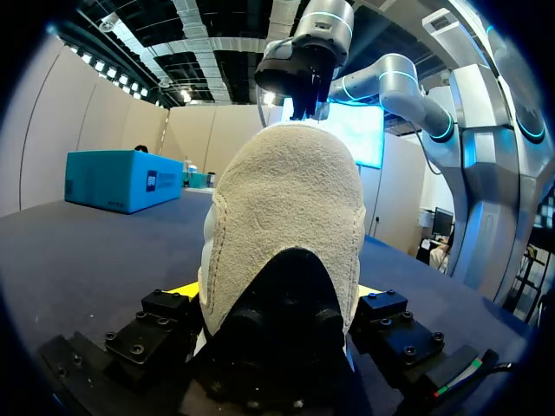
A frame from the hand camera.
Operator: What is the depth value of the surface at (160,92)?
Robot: about 3.70 metres
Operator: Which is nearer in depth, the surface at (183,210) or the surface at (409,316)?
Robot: the surface at (409,316)
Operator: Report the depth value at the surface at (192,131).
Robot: about 2.27 metres
